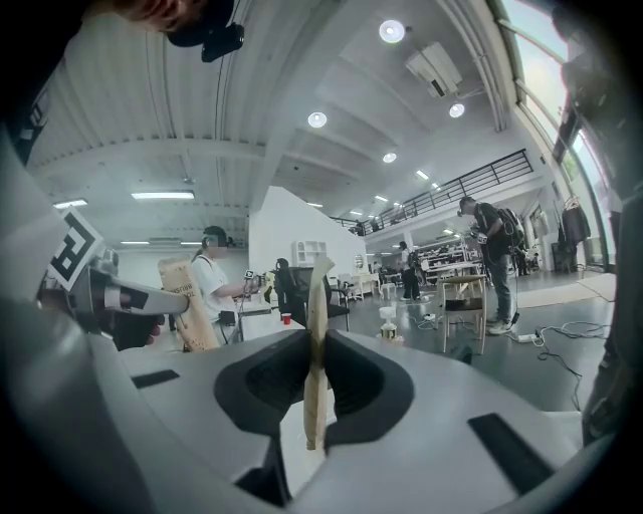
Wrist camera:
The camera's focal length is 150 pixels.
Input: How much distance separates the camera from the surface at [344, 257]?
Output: 197.2 in
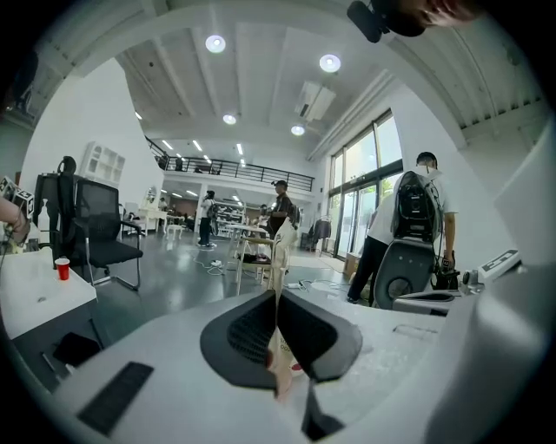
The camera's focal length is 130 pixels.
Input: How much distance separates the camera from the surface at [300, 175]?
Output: 244.5 in
